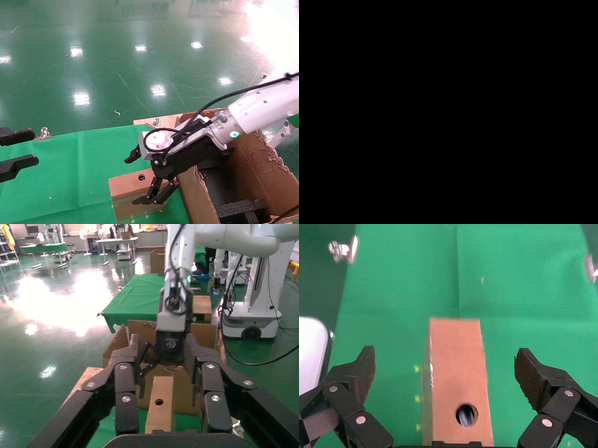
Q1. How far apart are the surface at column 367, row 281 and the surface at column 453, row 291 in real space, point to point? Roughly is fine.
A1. 8 in

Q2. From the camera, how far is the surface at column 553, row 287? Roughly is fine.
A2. 19 in

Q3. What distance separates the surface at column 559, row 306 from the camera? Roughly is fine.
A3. 19 in

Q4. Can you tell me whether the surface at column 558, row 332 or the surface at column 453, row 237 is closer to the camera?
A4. the surface at column 558, row 332

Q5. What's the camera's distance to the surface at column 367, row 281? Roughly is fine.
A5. 19 in

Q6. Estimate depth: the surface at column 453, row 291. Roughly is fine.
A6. 19 in

